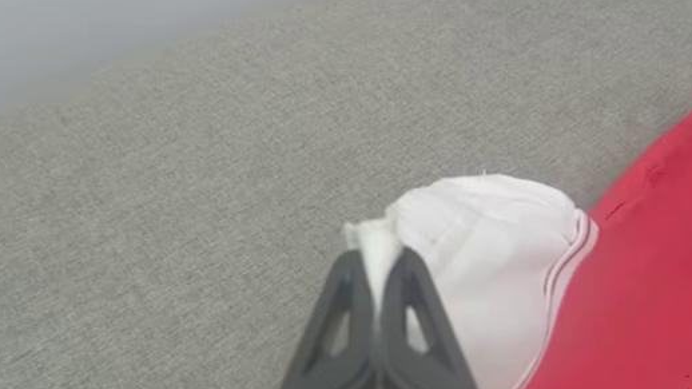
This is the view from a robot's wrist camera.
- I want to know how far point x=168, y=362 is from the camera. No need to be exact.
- 26 centimeters
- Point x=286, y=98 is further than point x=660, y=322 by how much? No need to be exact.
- 8 centimeters
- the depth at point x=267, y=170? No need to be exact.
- 32 centimeters
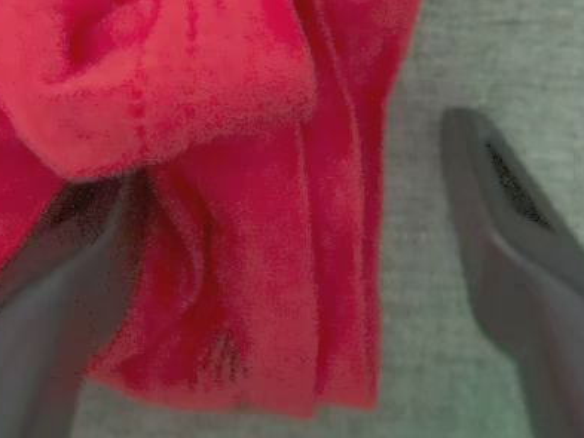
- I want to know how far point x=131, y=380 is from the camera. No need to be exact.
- 10 centimeters
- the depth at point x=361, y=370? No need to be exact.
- 10 centimeters
